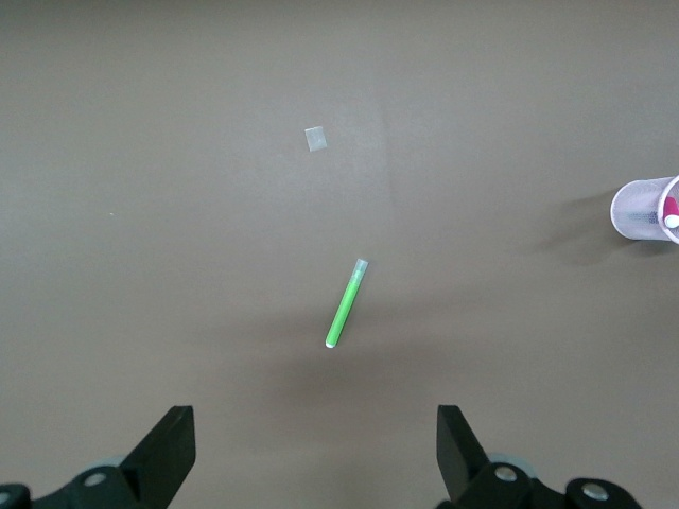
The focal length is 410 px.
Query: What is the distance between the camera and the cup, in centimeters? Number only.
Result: 49.5
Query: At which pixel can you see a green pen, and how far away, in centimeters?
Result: (347, 303), 57.4 cm
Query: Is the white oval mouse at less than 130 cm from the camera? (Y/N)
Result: Not visible
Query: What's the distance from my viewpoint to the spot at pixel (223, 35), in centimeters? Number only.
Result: 53.9
